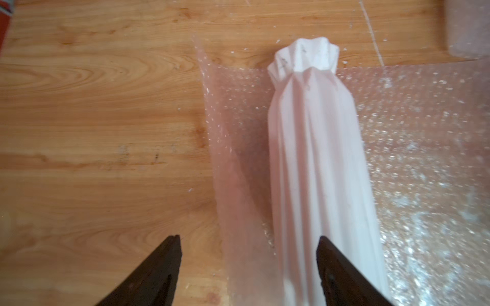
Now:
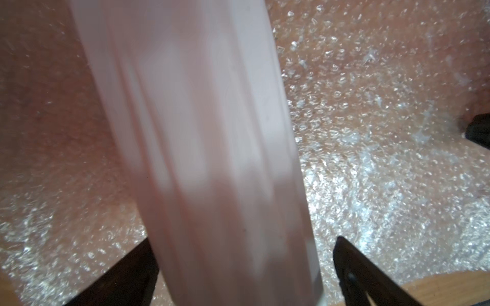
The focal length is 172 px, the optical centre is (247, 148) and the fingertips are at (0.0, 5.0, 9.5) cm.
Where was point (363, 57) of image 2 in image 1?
[406, 145]
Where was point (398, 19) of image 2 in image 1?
[430, 127]
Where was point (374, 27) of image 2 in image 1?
[413, 129]
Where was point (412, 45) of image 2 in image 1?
[445, 144]
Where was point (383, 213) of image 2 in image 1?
[442, 281]
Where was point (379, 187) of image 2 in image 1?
[434, 252]
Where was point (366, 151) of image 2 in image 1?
[417, 214]
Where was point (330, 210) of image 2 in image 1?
[388, 261]
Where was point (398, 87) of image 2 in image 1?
[438, 170]
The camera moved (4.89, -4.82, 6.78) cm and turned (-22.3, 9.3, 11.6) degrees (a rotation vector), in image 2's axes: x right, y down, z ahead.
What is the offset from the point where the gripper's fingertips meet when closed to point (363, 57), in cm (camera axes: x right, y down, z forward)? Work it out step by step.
Match in image 1: (406, 145)
Lens distortion: small
With the camera's turn undone = (406, 145) rotated by (22.3, -9.3, -11.6) degrees = (365, 49)
Parallax in y = 49 - 57 = -8 px, too small to triangulate
Depth by eye ~ 13.2 cm
Right of the camera ~ 8.9 cm
Down from the camera ~ -6.6 cm
Offset = (right, down, depth) - fingertips = (8.9, -6.6, 13.2) - (0.0, 5.0, 9.5) = (8.9, -11.6, 3.7) cm
Between the fingers? no
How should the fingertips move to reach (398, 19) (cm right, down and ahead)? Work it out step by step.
Match in image 1: (430, 127)
Lens distortion: small, but non-square pixels can throw off triangulation
Depth by eye ~ 12.9 cm
Right of the camera ~ 11.4 cm
Down from the camera ~ -9.1 cm
Offset = (right, down, depth) - fingertips = (11.4, -9.1, 12.9) - (0.0, 5.0, 9.5) = (11.4, -14.1, 3.4) cm
Between the fingers? no
